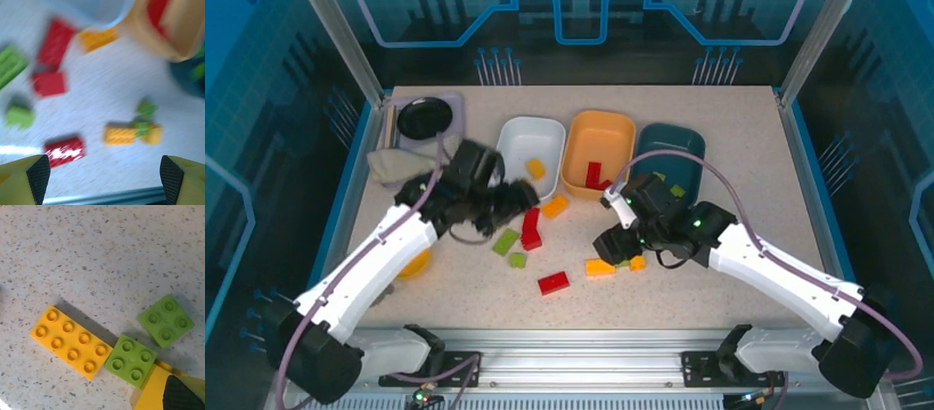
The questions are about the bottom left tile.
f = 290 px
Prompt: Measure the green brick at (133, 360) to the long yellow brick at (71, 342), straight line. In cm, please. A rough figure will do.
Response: They're about 5 centimetres apart.

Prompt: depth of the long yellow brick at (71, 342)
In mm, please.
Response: The camera is 236 millimetres from the long yellow brick at (71, 342).

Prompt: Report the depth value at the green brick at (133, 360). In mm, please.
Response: It's about 235 millimetres away.

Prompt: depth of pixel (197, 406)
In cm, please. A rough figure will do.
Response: Somewhere near 8 centimetres.

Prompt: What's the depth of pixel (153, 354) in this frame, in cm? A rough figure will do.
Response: Roughly 24 centimetres from the viewpoint.

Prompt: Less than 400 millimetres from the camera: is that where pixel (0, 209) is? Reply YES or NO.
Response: YES.

